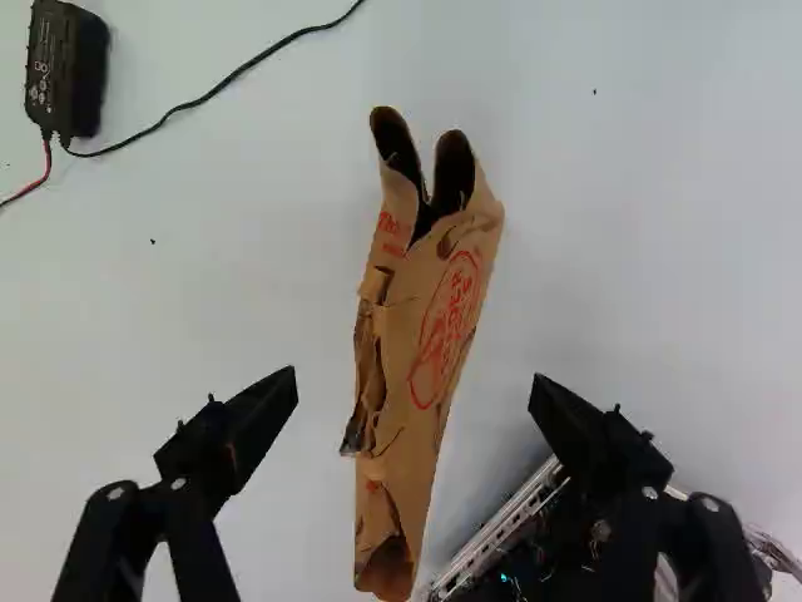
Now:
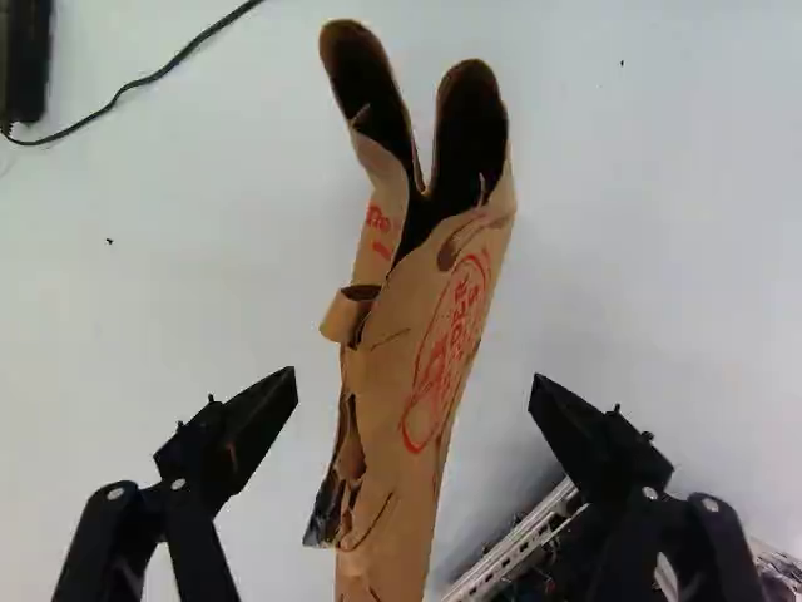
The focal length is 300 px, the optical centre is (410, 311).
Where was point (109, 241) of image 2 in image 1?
[152, 241]
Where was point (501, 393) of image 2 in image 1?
[495, 379]
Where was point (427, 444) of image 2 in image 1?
[430, 406]
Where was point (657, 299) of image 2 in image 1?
[630, 295]
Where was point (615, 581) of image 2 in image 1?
on the gripper
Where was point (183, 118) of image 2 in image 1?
[223, 137]
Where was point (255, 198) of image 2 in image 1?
[282, 206]
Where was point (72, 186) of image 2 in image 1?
[120, 193]
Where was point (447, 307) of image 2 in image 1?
[445, 291]
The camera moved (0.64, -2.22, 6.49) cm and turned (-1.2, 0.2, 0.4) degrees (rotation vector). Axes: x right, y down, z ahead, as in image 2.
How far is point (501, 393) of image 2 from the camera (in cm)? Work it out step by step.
Match in image 1: (495, 379)
Lens distortion: small
Corrected for the turn = (495, 379) rotated by (1.2, -0.2, -0.4) degrees = (494, 372)
Disparity in y = 372 - 393 = -21 px
Pixels from centre = 372 - 311 = 61 px
Depth = (focal length * move down - pixels from centre * move ahead) / disparity = (300 * (-2.22) - 61 * 6.49) / (-21) = (-666 - 395.89) / (-21) = -1061.89 / (-21) = 50.6 cm
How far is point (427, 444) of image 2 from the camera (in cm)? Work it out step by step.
Match in image 1: (430, 406)
Lens distortion: small
Corrected for the turn = (430, 406) rotated by (1.2, -0.2, -0.4) degrees = (429, 399)
Disparity in y = 399 - 444 = -45 px
Pixels from centre = 399 - 311 = 88 px
Depth = (focal length * move down - pixels from centre * move ahead) / disparity = (300 * (-2.22) - 88 * 6.49) / (-45) = (-666 - 571.12) / (-45) = -1237.12 / (-45) = 27.5 cm
